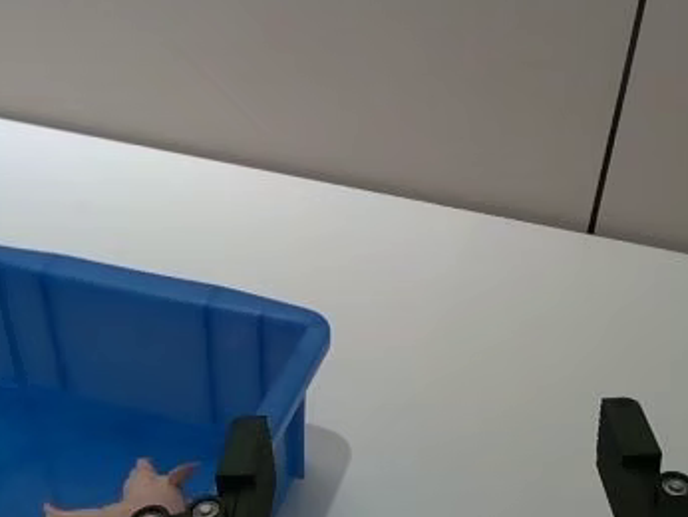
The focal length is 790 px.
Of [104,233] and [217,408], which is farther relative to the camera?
[104,233]

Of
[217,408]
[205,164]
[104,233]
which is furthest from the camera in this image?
[205,164]

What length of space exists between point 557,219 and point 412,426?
219 millimetres

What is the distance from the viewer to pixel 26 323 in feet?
1.17

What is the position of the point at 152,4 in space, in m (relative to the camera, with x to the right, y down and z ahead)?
(-0.132, -0.175, 0.548)

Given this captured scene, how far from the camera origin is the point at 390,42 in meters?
0.50

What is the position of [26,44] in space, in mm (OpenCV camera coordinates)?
(-235, -160, 598)

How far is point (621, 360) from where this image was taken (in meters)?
0.40

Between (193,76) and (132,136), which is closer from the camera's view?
(193,76)

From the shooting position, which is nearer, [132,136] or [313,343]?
[313,343]

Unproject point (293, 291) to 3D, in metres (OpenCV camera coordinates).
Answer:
(-0.028, 0.018, 0.451)

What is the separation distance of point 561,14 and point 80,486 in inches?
14.10

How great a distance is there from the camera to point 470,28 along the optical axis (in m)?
0.48

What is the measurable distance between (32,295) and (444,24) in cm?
28.8

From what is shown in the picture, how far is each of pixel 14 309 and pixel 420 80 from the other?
28.2cm

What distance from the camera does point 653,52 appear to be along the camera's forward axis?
0.45 metres

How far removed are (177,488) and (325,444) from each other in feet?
0.26

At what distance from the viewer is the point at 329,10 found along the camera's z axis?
50.6 centimetres

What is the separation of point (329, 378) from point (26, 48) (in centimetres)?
37.8

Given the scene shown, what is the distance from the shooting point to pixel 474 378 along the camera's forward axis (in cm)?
39.1

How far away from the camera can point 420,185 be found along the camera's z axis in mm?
546

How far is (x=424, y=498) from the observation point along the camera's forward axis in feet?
1.08

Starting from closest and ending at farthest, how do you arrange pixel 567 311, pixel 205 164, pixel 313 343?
1. pixel 313 343
2. pixel 567 311
3. pixel 205 164
